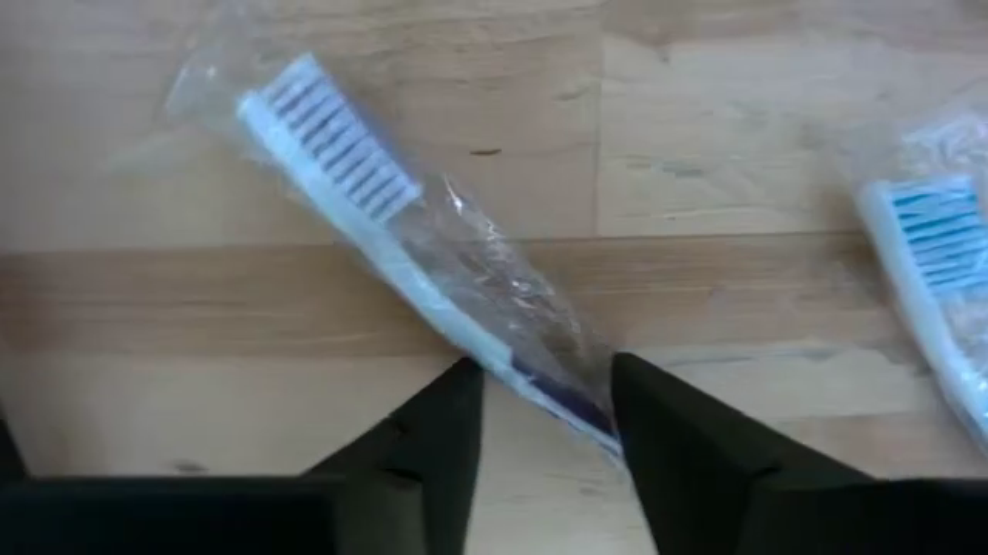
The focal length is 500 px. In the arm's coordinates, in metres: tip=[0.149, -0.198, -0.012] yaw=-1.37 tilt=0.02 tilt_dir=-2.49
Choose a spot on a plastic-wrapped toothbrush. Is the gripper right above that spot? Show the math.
Plastic-wrapped toothbrush: at (412, 267)
Spot straight below the gripper: (544, 369)
Error right in the image ≈ -0.025 m
Error up in the image ≈ 0.026 m
Image right, in the arm's axes = (cos(yaw), sin(yaw)) = (cos(-1.37), sin(-1.37)) = (0.199, -0.980)
Image up, in the arm's axes = (-sin(yaw), cos(yaw)) = (0.980, 0.199)
Move = error right * image right + error up * image up = -0.025 * (0.199, -0.980) + 0.026 * (0.980, 0.199) = (0.021, 0.030) m
New position = tip + move = (0.149, -0.198) + (0.021, 0.030) = (0.170, -0.168) m
Distance to move = sqrt(0.021^2 + 0.030^2) = 0.037 m
Lined up (within 0.02 m)? 0.037 >= 0.02, so no
